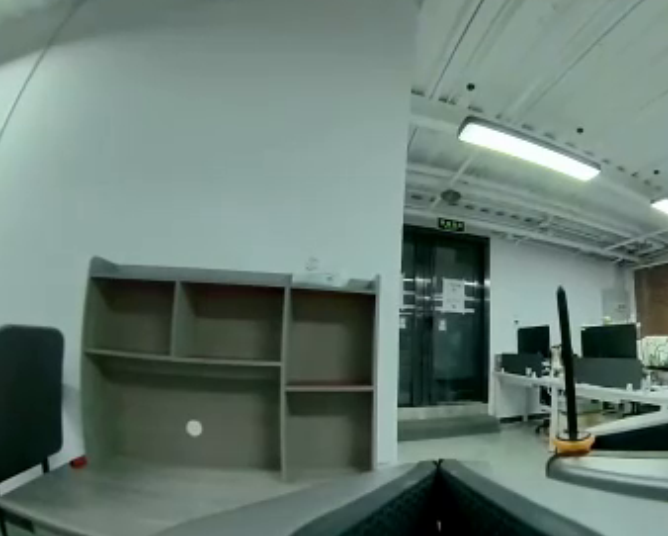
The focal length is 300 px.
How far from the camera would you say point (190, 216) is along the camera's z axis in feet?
3.366

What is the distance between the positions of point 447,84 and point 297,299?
6.143ft

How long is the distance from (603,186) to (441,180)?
1.831 meters

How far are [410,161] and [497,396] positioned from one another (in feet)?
9.641

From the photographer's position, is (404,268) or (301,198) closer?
(301,198)

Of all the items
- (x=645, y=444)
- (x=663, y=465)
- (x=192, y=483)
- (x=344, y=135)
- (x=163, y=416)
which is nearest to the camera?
(x=663, y=465)

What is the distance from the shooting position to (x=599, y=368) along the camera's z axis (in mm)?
1653

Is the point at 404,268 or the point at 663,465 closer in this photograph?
the point at 663,465

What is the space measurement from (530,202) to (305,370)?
3095 mm

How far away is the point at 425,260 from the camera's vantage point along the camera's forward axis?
12.338 feet

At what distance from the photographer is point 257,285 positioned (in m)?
0.871

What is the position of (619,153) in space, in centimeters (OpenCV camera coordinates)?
(245.2, -119.0, 185.7)

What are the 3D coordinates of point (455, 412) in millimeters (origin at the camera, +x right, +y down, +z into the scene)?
(1424, 1781, 3158)

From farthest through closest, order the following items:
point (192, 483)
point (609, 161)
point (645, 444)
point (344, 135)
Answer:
point (609, 161) > point (344, 135) > point (192, 483) > point (645, 444)

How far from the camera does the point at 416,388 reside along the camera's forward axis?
11.029 ft

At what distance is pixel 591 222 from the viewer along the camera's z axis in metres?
2.784

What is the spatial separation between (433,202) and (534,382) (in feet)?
7.327

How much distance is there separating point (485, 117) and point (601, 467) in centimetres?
259.7

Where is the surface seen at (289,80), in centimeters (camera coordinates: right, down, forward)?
(-20.9, -74.7, 116.6)

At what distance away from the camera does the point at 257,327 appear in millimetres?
947

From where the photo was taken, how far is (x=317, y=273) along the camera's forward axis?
885 mm

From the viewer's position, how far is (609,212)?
2705 mm

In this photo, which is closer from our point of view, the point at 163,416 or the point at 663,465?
the point at 663,465
